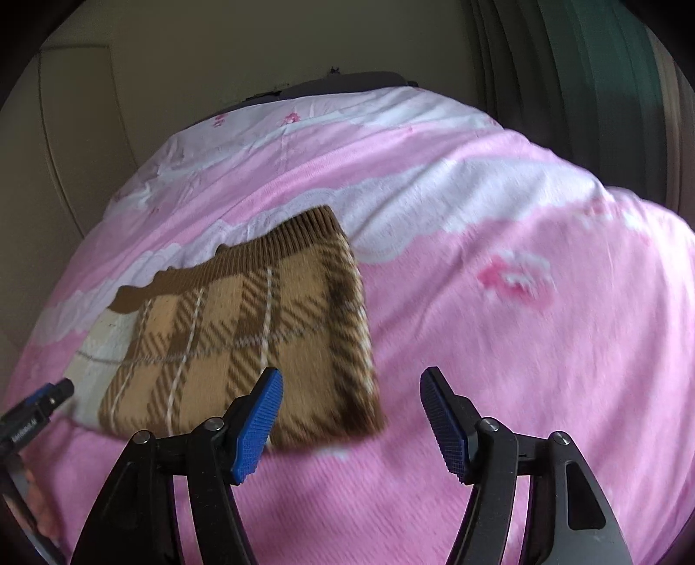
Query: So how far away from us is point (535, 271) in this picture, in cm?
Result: 19.0
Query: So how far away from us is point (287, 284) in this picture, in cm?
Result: 22.1
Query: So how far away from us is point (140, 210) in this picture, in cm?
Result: 50.8
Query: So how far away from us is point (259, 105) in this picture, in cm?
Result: 59.9
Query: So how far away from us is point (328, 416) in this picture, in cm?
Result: 14.9
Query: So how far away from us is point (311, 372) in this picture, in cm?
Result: 16.5
